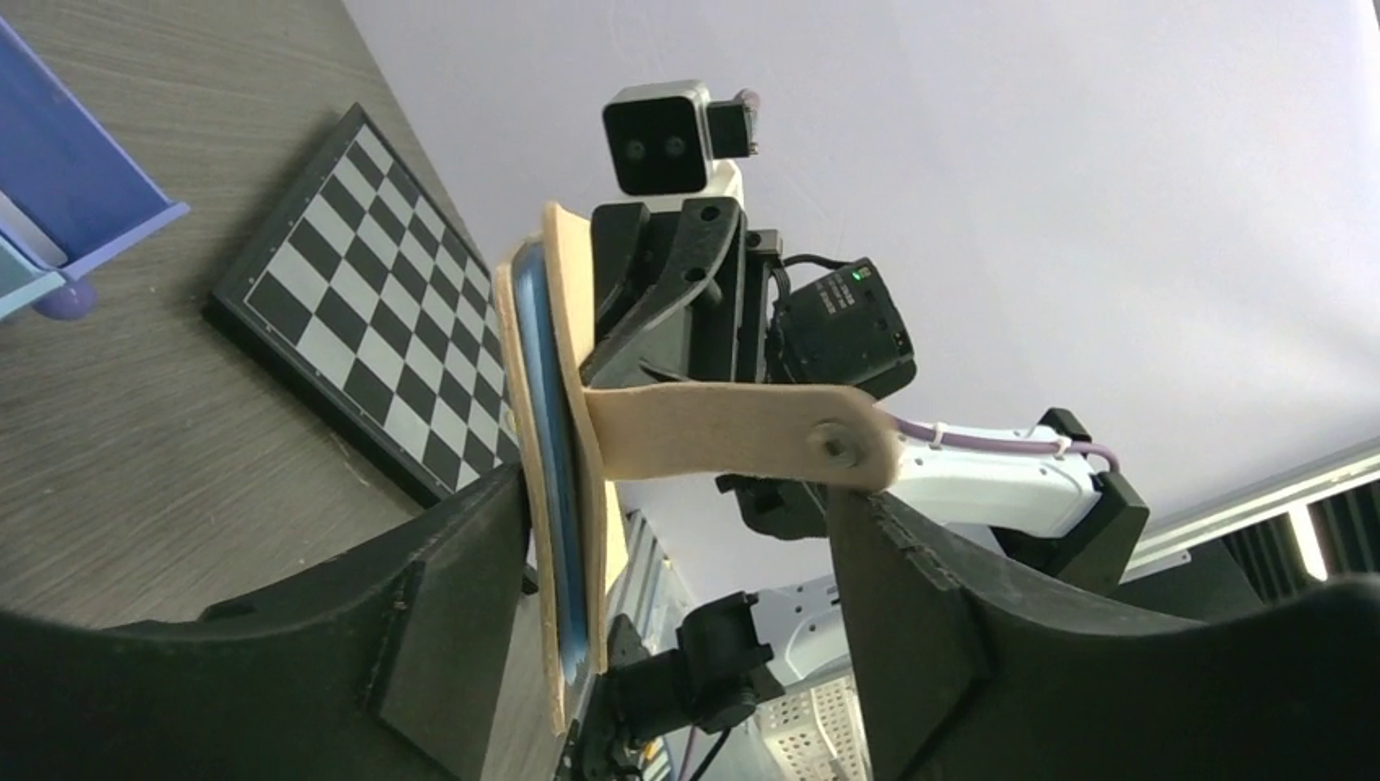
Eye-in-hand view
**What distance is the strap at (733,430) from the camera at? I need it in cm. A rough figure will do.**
approximately 12 centimetres

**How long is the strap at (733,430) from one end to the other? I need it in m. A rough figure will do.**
approximately 0.06 metres

